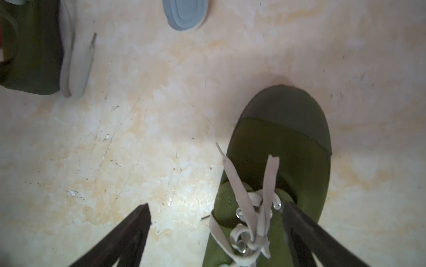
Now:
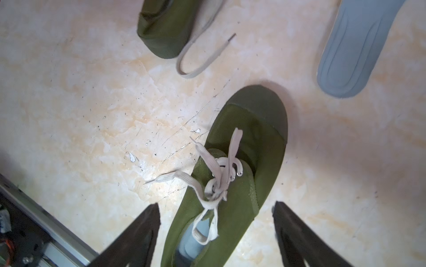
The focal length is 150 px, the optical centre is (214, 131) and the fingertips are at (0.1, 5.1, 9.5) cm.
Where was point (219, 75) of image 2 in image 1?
[101, 77]
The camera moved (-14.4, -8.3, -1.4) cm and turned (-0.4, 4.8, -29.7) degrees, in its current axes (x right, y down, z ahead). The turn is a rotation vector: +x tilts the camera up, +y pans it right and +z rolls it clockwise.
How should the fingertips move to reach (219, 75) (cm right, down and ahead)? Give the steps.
Match in image 1: (101, 77)
Lens distortion: small
With the camera's turn undone = (101, 77) rotated by (0.4, -4.8, 29.7) degrees = (126, 17)
Parallax in x = 126 - 219 = -93 px
Pixels from centre = 126 - 214 = -88 px
Depth = (focal length * move right - pixels from centre * move ahead) / parallax = (150 * (-14.4) - (-88) * (-1.4)) / (-93) = (-2160 - 123.2) / (-93) = -2283.2 / (-93) = 24.6 cm
Right of the camera ≈ 1.0 cm
Down from the camera ≈ -8.6 cm
Offset = (right, down, depth) - fingertips = (1.0, -8.6, 24.6) - (0.1, 5.1, 9.5) = (0.9, -13.7, 15.1) cm
Between the fingers? no
